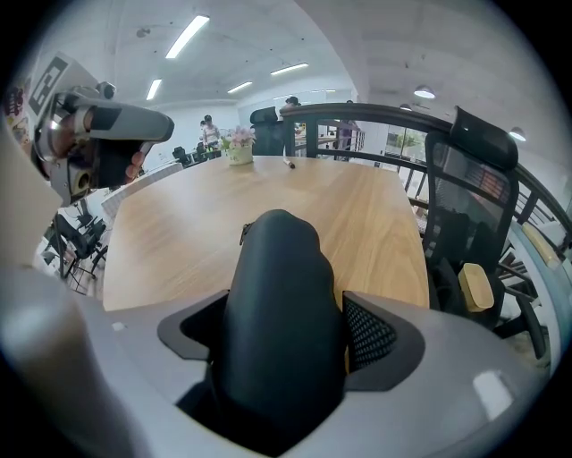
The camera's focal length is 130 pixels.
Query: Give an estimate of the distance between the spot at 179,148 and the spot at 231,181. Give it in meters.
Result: Approximately 5.569 meters.
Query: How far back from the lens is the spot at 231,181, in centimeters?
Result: Approximately 40.2 centimeters.
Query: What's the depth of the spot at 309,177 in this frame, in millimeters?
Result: Approximately 371 millimeters.
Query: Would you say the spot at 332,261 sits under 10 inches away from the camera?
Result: Yes.
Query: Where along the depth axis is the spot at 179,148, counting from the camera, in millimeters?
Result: Approximately 3665 millimeters.
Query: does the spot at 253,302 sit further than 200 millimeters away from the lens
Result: No.
